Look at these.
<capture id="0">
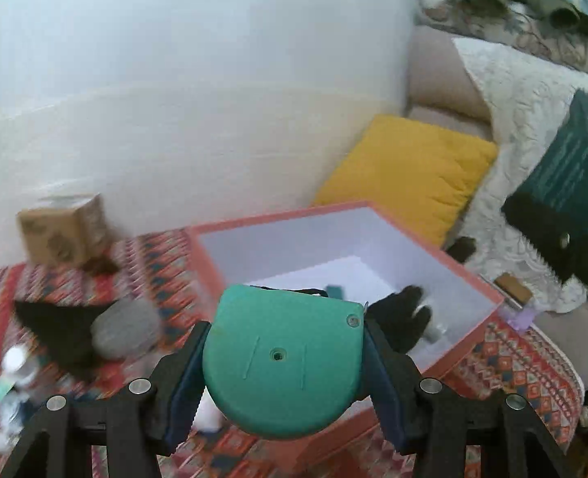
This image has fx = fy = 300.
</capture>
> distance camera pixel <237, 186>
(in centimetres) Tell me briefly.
The depth at pixel <237, 186> is 72.5 cm.
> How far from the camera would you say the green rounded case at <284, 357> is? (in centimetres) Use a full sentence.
The depth of the green rounded case at <284, 357> is 8.5 cm.
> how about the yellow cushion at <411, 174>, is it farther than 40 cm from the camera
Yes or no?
yes
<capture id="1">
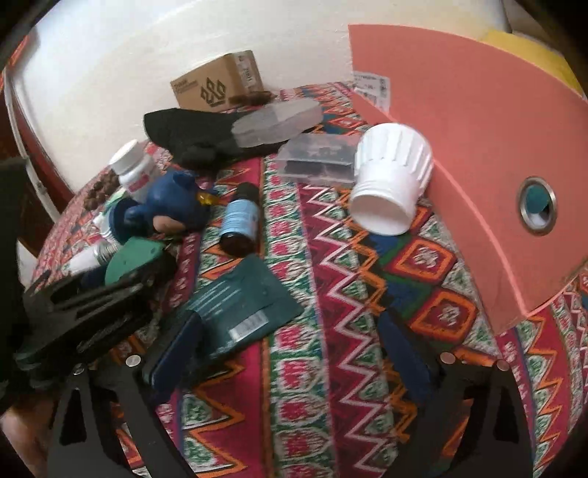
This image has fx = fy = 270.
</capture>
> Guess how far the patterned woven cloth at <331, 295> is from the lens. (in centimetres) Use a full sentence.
From the viewpoint of this photo, the patterned woven cloth at <331, 295> is 12.4 cm away.
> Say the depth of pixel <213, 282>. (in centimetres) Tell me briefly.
Pixel <213, 282> sits 13.7 cm from the camera.
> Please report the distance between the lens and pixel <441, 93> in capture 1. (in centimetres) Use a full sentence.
Pixel <441, 93> in capture 1 lies at roughly 9.6 cm from the camera.
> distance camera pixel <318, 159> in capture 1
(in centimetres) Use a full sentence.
Along the camera's viewing axis, pixel <318, 159> in capture 1 is 17.5 cm out.
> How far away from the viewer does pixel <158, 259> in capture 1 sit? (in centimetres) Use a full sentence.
Measured from the camera, pixel <158, 259> in capture 1 is 14.7 cm away.
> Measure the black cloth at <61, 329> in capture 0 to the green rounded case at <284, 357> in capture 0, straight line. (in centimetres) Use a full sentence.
The direct distance between the black cloth at <61, 329> in capture 0 and the green rounded case at <284, 357> in capture 0 works out to 38.1 cm.
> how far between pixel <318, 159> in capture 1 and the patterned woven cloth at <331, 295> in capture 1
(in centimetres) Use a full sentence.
distance from pixel <318, 159> in capture 1 to the patterned woven cloth at <331, 295> in capture 1 is roughly 11.1 cm
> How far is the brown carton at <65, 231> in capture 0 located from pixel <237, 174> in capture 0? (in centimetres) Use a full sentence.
Going straight from the brown carton at <65, 231> in capture 0 to pixel <237, 174> in capture 0 covers 41.4 cm.
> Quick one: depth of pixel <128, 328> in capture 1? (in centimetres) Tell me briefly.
The depth at pixel <128, 328> in capture 1 is 9.9 cm.
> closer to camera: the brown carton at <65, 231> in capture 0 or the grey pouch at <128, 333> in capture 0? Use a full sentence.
Of the brown carton at <65, 231> in capture 0 and the grey pouch at <128, 333> in capture 0, the one in front from the camera's view is the grey pouch.
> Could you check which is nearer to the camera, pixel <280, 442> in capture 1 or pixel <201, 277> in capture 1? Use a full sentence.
Checking pixel <280, 442> in capture 1 against pixel <201, 277> in capture 1, the one with less depth is pixel <280, 442> in capture 1.
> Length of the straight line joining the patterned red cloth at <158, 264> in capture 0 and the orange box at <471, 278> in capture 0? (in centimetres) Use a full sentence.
A string stretched from the patterned red cloth at <158, 264> in capture 0 to the orange box at <471, 278> in capture 0 would measure 51.4 cm.
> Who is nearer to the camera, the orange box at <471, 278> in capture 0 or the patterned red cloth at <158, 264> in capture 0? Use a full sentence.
Looking at the orange box at <471, 278> in capture 0 and the patterned red cloth at <158, 264> in capture 0, what sits nearer the lens is the orange box.
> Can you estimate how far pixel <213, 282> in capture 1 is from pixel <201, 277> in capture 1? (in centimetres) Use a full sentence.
Pixel <201, 277> in capture 1 and pixel <213, 282> in capture 1 are 2.1 cm apart.
